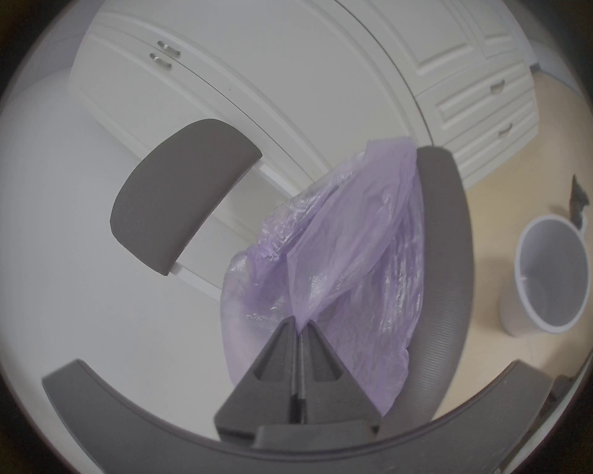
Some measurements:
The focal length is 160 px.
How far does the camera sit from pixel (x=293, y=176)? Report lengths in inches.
Approx. 20 in.

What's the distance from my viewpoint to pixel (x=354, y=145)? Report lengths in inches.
Approx. 16 in.

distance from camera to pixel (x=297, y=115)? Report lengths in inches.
Approx. 14 in.

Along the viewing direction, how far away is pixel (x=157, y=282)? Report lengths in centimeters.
Approx. 50 cm.

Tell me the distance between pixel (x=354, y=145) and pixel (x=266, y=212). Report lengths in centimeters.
Approx. 38 cm.

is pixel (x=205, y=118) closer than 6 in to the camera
No.

